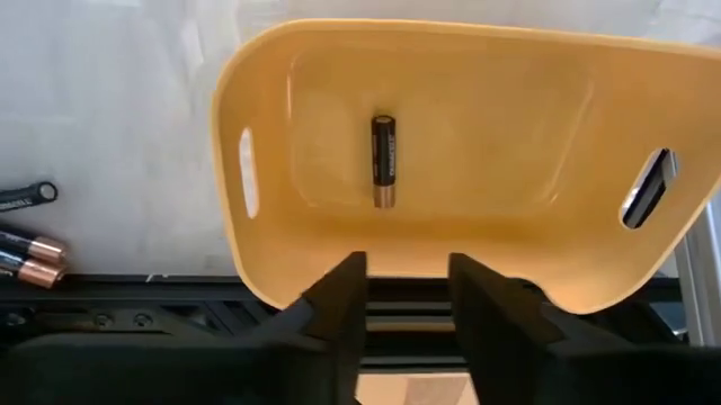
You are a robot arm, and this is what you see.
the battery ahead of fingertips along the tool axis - 6.8 cm
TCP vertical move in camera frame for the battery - up
